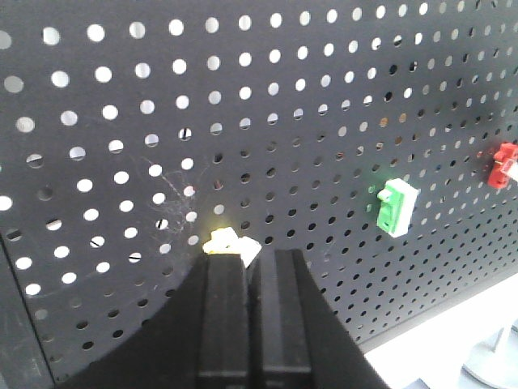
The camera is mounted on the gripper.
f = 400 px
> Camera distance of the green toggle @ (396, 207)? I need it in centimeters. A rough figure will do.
26 centimeters
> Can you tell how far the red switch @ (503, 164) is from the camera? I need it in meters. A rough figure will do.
0.31 meters
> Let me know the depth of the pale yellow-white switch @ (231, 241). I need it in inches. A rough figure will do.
9 inches
